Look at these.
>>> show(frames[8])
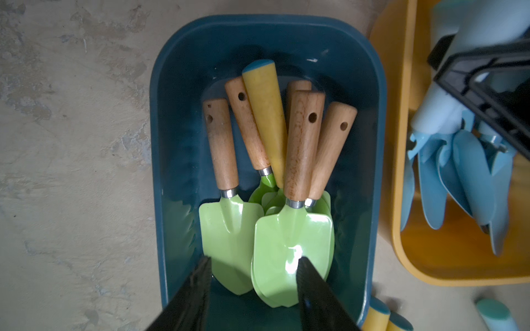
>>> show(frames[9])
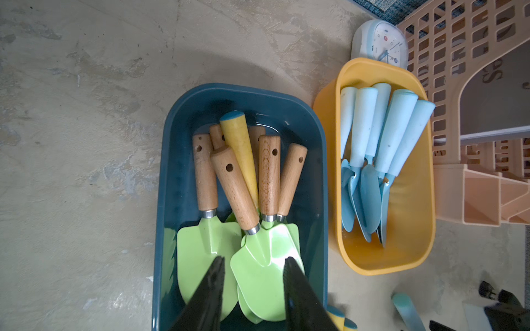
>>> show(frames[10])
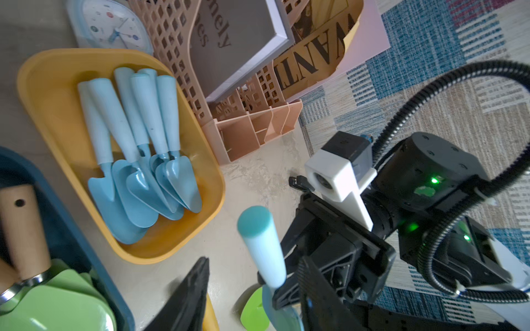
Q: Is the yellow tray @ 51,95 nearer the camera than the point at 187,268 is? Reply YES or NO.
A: YES.
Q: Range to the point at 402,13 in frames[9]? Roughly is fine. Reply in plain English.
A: The distance from the camera to the point at 402,13 in frames[9] is 35cm.
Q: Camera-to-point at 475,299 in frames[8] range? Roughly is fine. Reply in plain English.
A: The camera's distance to the point at 475,299 in frames[8] comes out to 23cm.
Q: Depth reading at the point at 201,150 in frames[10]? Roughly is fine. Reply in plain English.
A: From the lens, the point at 201,150 in frames[10] is about 30cm away.
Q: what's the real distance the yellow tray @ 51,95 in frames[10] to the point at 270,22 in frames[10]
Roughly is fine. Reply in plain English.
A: The distance separating the yellow tray @ 51,95 in frames[10] and the point at 270,22 in frames[10] is roughly 26cm.
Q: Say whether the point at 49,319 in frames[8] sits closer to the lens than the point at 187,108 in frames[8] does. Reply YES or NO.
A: NO.
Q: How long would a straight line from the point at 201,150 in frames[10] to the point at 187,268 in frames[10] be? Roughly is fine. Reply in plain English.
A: Measured in 3D, the distance from the point at 201,150 in frames[10] to the point at 187,268 in frames[10] is 17cm.
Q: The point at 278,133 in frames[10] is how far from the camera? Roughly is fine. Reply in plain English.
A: The z-distance from the camera to the point at 278,133 in frames[10] is 48cm.
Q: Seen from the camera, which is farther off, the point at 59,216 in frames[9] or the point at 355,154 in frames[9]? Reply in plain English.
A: Out of the point at 59,216 in frames[9] and the point at 355,154 in frames[9], the one further from the camera is the point at 355,154 in frames[9].
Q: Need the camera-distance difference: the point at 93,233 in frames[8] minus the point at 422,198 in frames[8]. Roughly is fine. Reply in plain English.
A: From the camera, the point at 93,233 in frames[8] is more distant than the point at 422,198 in frames[8] by 4cm.
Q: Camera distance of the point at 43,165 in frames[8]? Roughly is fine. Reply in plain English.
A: The camera is separated from the point at 43,165 in frames[8] by 19cm.
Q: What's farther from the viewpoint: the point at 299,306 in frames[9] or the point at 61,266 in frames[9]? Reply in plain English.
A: Comparing the point at 61,266 in frames[9] and the point at 299,306 in frames[9], the more distant object is the point at 61,266 in frames[9].
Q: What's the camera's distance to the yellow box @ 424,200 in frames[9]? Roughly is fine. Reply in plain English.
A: The distance between the lens and the yellow box @ 424,200 in frames[9] is 26cm.
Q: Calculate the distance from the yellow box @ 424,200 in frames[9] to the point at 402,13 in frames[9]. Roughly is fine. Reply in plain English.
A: Measured in 3D, the distance from the yellow box @ 424,200 in frames[9] to the point at 402,13 in frames[9] is 33cm.
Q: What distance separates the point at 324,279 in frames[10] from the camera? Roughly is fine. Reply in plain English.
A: The distance between the lens and the point at 324,279 in frames[10] is 8cm.
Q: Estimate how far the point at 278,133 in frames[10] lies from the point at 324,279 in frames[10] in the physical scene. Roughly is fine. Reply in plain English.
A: The real-world distance between the point at 324,279 in frames[10] and the point at 278,133 in frames[10] is approximately 42cm.
